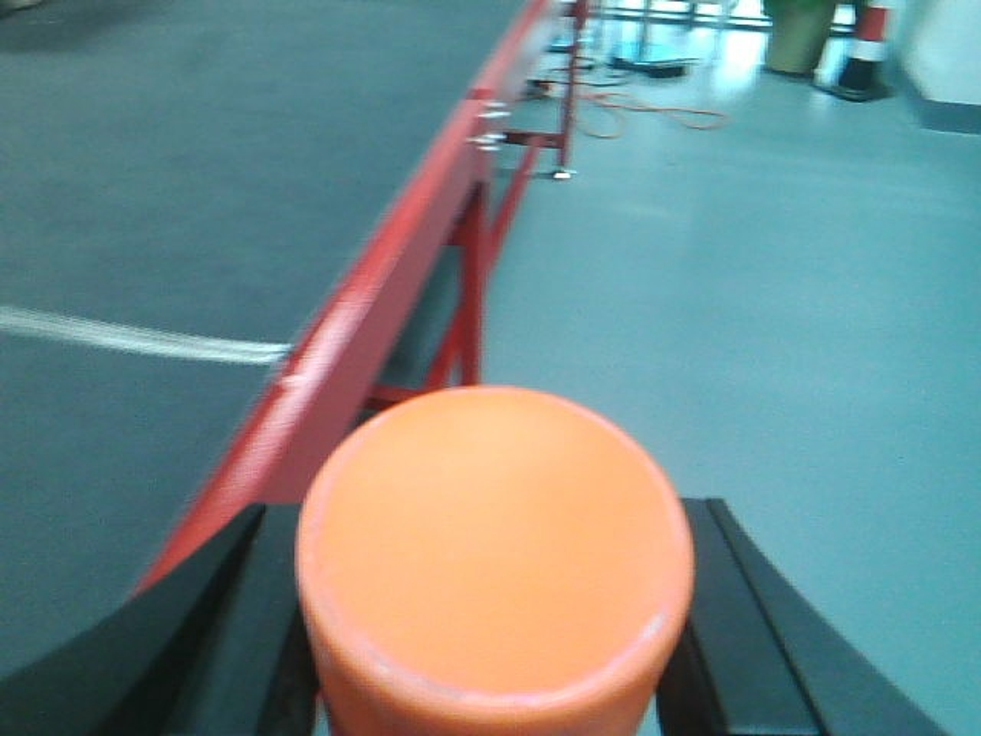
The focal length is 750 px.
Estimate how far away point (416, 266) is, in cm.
79.4
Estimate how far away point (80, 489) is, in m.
0.481
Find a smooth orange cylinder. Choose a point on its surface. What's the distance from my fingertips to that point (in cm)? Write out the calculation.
Where the fingertips would meet: at (472, 523), depth ≈ 12.0 cm
Smooth orange cylinder: at (495, 568), depth ≈ 8.3 cm
Forward = object depth - fingertip depth = 8.3 - 12.0 = -3.7 cm
Right of the fingertips ≈ 0.3 cm
Down from the fingertips ≈ -0.5 cm
Straight-line distance = √(forward² + right² + down²) = √((-3.7)² + 0.3² + (-0.5)²) = 3.7 cm
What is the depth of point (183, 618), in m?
0.087
